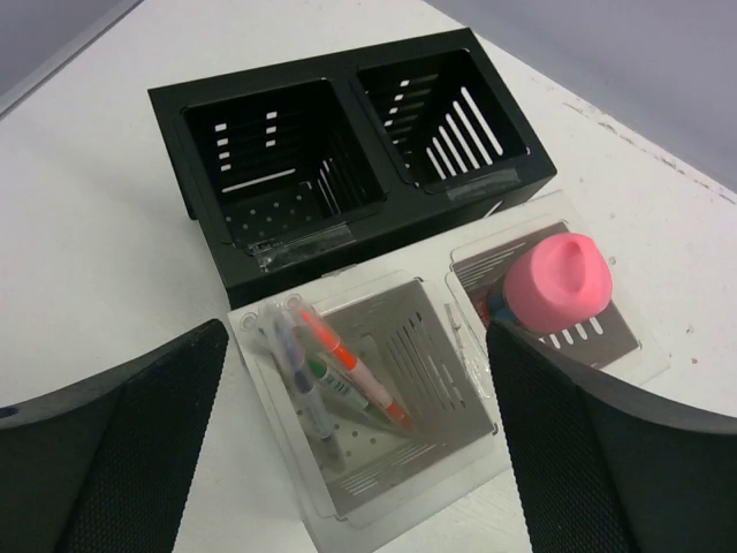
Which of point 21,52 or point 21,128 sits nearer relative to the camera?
point 21,128

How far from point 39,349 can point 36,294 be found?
0.120 ft

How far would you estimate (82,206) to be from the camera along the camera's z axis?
12.22 inches

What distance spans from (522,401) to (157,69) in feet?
1.25

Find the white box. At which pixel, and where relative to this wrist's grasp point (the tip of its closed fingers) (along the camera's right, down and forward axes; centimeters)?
(426, 346), offset (3.3, 0.8, 7.5)

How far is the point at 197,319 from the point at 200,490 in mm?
107

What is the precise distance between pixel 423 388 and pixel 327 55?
187 millimetres

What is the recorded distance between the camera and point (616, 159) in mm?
443

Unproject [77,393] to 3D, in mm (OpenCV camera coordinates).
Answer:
(-61, 23, 91)

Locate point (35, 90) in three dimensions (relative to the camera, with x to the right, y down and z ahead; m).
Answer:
(-0.256, -0.142, 0.333)

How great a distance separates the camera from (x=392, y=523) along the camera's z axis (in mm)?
168

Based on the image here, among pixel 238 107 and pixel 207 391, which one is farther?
pixel 238 107

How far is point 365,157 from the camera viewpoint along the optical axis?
222 mm

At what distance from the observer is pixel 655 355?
220 millimetres

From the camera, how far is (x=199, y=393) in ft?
0.43

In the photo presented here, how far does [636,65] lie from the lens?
17.67 inches

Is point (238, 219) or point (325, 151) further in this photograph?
point (238, 219)

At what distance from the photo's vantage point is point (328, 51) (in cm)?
40.7
